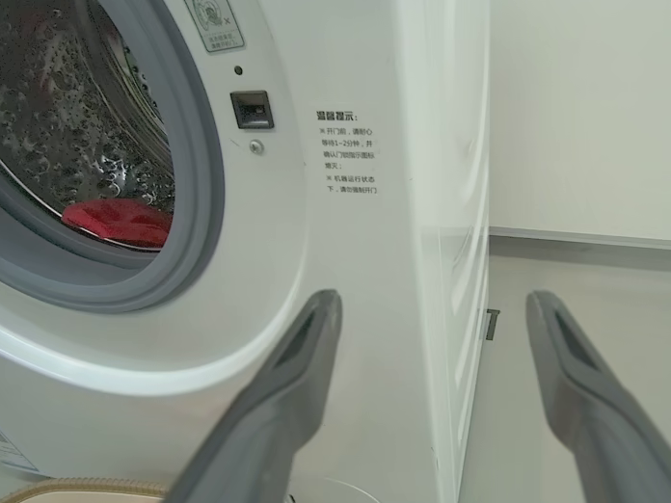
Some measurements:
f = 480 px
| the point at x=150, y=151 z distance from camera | 0.722 meters |
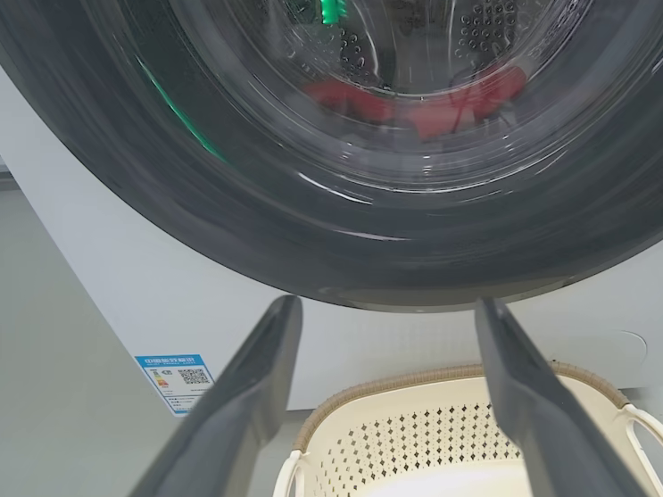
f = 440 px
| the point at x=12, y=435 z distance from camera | 0.539 meters |
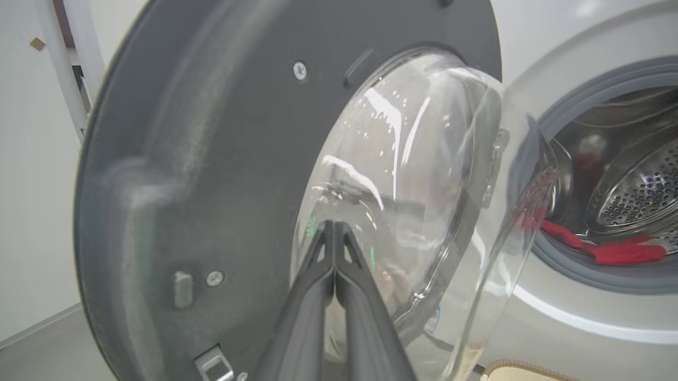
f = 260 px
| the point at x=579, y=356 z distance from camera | 0.408 meters |
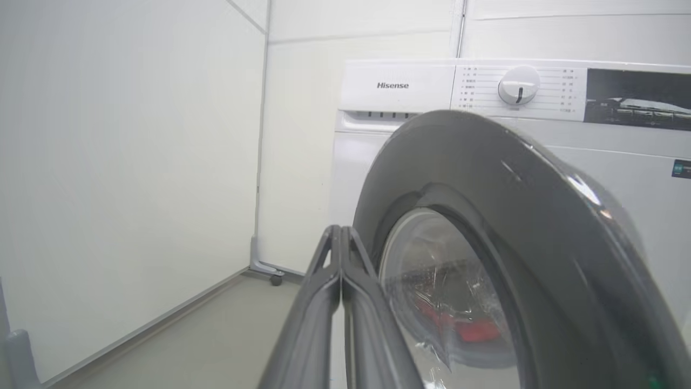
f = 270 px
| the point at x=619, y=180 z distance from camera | 0.328 meters |
